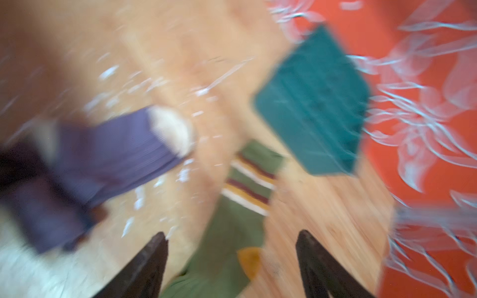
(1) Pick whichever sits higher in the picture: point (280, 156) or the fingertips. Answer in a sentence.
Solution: In the picture, point (280, 156) appears higher than the fingertips.
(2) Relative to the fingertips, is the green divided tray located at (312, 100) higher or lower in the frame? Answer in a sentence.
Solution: In the frame, the green divided tray located at (312, 100) appears higher than the fingertips.
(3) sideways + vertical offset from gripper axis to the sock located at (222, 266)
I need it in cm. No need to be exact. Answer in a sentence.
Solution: In the gripper's frame, pointing the fingers straight at the sock located at (222, 266) calls for a shift of 1 cm to the left and 15 cm down.
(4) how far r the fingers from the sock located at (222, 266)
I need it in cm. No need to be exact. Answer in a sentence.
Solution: The gap between the jaw tips and the sock located at (222, 266) is about 17 cm.
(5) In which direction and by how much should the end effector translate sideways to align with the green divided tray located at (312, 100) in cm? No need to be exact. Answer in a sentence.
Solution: Measured sideways from the fingers, the position of the green divided tray located at (312, 100) is 18 cm to the right.
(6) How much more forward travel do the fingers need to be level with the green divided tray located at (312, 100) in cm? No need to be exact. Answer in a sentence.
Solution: Along the gripper's pointing direction, the green divided tray located at (312, 100) lies ahead of the fingertips by 31 cm.
